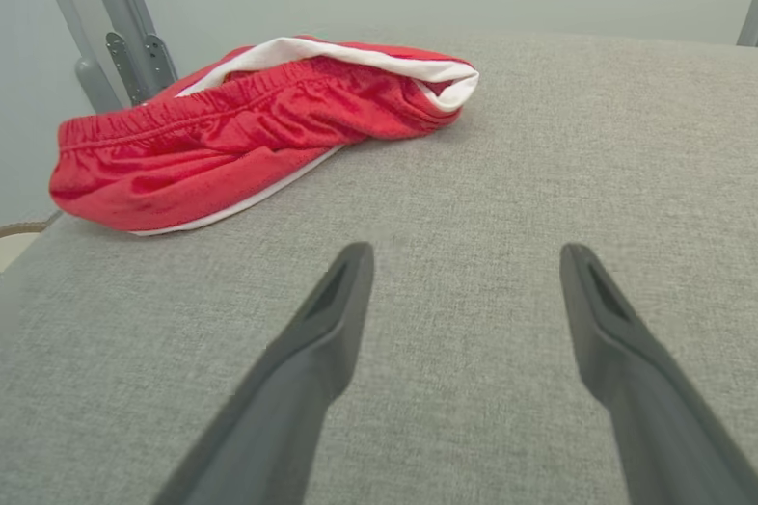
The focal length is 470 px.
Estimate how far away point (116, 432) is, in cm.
16.7
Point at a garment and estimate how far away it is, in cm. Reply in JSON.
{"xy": [170, 163], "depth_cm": 23.7}
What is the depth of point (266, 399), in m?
0.068
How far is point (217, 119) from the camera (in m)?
0.256
